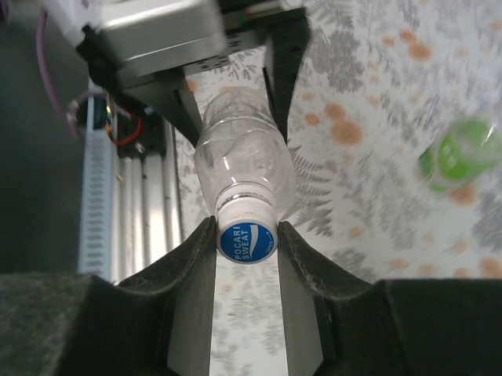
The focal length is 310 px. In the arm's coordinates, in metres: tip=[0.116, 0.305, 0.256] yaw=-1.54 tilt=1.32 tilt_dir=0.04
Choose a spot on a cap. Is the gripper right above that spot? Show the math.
Cap: pixel (246, 236)
Going straight down, the gripper lands at: (248, 226)
Gap right in the picture ≈ 0.000 m
Gap up in the picture ≈ -0.008 m
Picture right, in the arm's axes = (cos(yaw), sin(yaw)) = (cos(-1.54), sin(-1.54)) = (0.031, -1.000)
Picture up, in the arm's axes = (-sin(yaw), cos(yaw)) = (1.000, 0.031)
Move = gap right × picture right + gap up × picture up = 0.000 × (0.031, -1.000) + (-0.008) × (1.000, 0.031) = (-0.008, 0.000) m
Goal = tip + move = (0.116, 0.305) + (-0.008, 0.000) = (0.108, 0.305) m
Distance to move = √((-0.008)² + 0.000²) = 0.008 m
Lined up (within 0.02 m)? 0.008 < 0.02, so yes
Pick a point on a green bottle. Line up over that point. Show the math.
Green bottle: pixel (466, 150)
Going straight down, the gripper lands at: (248, 226)
Gap right in the picture ≈ 0.226 m
Gap up in the picture ≈ 0.131 m
Picture right, in the arm's axes = (cos(yaw), sin(yaw)) = (cos(-1.54), sin(-1.54)) = (0.031, -1.000)
Picture up, in the arm's axes = (-sin(yaw), cos(yaw)) = (1.000, 0.031)
Move = gap right × picture right + gap up × picture up = 0.226 × (0.031, -1.000) + 0.131 × (1.000, 0.031) = (0.138, -0.222) m
Goal = tip + move = (0.116, 0.305) + (0.138, -0.222) = (0.254, 0.083) m
Distance to move = √(0.138² + (-0.222)²) = 0.261 m
Lined up before moving (within 0.02 m)? 0.261 ≥ 0.02, so no
